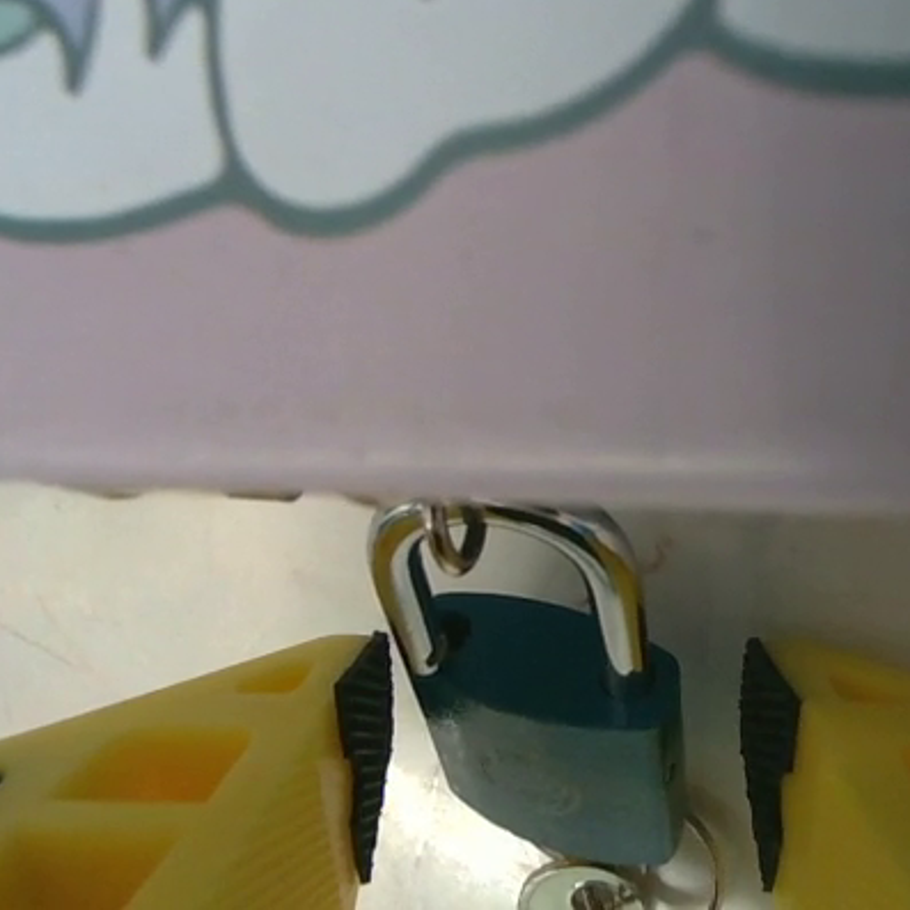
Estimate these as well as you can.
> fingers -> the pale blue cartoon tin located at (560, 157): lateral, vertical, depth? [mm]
1 mm to the left, 62 mm up and 28 mm back
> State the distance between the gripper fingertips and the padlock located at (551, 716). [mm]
21 mm
